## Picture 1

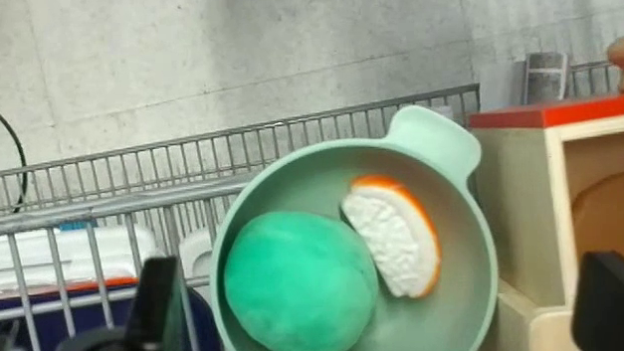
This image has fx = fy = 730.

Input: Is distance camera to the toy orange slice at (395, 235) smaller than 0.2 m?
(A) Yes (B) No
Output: B
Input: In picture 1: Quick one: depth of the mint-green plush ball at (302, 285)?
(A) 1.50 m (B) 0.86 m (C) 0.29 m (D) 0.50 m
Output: C
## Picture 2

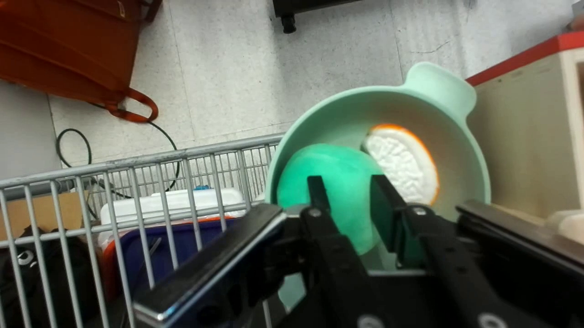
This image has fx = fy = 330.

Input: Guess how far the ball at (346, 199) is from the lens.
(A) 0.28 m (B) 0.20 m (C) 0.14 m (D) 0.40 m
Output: C
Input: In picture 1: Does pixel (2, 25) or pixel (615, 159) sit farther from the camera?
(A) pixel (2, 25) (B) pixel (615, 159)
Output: A
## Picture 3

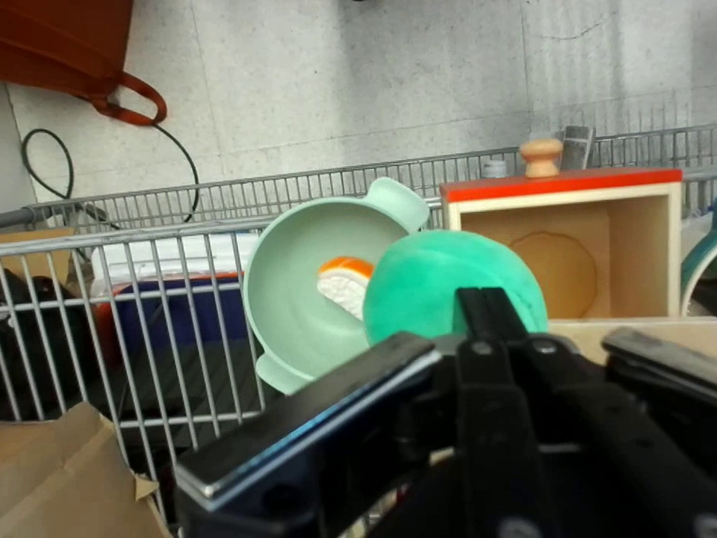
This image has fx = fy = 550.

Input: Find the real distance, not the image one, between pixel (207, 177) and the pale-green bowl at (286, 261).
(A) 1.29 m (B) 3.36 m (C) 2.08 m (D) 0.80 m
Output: D
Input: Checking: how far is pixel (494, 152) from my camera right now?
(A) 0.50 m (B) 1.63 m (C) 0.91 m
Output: C
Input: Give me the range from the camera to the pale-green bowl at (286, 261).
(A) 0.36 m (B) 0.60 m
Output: A
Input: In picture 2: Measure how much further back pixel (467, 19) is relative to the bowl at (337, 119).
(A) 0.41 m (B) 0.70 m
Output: B
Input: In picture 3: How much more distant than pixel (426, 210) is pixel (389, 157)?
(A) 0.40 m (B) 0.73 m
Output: B
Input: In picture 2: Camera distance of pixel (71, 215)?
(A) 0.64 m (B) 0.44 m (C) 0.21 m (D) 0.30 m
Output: A
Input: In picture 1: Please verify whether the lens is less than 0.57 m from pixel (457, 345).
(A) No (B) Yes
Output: B
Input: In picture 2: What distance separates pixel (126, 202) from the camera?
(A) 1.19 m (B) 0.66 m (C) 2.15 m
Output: B
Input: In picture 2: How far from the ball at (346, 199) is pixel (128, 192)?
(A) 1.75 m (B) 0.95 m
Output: B
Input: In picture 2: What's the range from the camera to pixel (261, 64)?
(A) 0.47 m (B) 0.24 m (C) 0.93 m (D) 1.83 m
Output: C
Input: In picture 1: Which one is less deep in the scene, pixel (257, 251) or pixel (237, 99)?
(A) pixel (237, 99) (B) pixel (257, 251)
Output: B
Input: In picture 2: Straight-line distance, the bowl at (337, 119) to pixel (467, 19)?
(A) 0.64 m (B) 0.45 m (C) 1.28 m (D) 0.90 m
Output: D
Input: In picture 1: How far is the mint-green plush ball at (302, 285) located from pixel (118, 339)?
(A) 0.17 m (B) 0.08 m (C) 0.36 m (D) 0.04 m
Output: A
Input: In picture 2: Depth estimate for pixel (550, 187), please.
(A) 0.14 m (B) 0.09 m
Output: A
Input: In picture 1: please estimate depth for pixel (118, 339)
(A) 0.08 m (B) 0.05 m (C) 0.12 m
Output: C
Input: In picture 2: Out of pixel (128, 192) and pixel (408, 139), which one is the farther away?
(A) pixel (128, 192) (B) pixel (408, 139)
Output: A
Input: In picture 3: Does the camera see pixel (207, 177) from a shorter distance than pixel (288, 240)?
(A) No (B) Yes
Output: A
